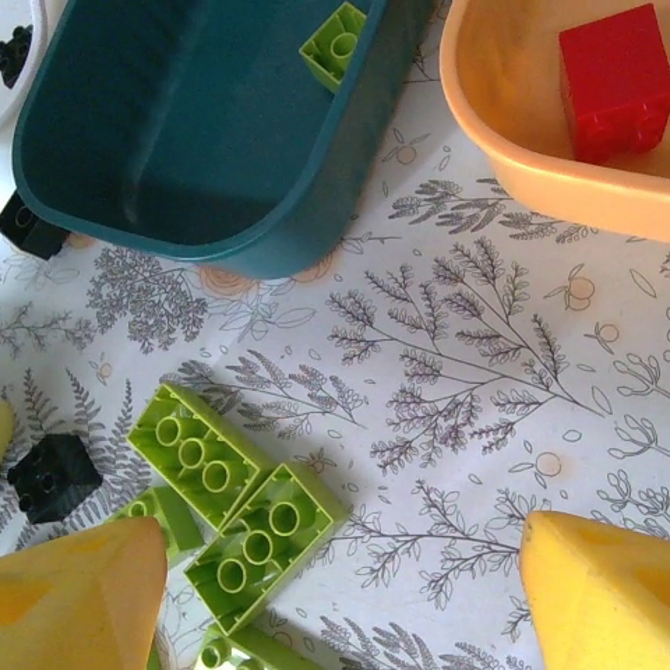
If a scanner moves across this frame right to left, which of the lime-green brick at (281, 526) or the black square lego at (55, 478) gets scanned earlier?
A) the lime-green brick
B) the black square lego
A) the lime-green brick

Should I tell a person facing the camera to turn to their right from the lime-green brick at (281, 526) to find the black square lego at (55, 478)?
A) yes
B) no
A) yes

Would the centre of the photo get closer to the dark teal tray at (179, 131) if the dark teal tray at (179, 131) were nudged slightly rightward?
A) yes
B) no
A) yes

